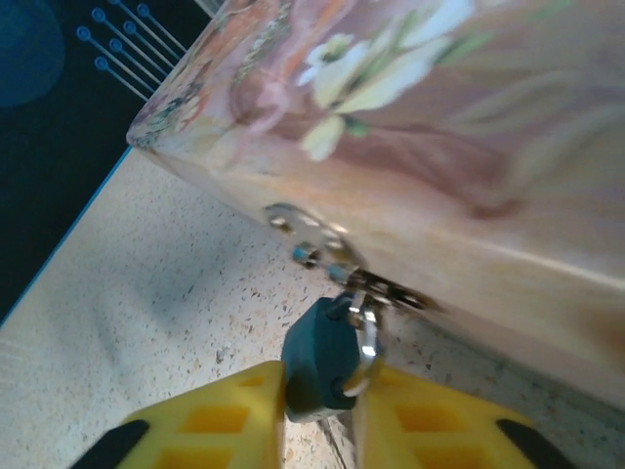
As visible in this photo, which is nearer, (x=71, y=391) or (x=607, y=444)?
(x=607, y=444)

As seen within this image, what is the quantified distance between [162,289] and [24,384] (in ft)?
0.639

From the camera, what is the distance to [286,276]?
18.2 cm

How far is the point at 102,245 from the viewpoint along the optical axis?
15.76 inches

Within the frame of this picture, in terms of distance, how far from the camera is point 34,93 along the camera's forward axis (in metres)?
0.540

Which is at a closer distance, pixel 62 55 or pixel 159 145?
pixel 159 145

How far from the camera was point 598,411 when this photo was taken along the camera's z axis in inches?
3.38

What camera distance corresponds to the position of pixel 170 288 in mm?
251

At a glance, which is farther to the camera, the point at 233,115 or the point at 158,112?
the point at 158,112

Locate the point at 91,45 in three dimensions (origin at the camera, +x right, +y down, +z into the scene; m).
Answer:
(-0.336, -0.291, 0.571)

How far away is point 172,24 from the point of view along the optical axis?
634 millimetres

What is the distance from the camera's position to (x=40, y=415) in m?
0.278

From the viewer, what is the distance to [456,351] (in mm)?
113

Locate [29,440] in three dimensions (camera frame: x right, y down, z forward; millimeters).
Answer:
(-201, 143, 268)

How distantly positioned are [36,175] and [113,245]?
11.81 inches

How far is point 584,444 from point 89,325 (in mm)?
332

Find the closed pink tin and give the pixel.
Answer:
(470, 117)

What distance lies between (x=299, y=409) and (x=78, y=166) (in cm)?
64.2
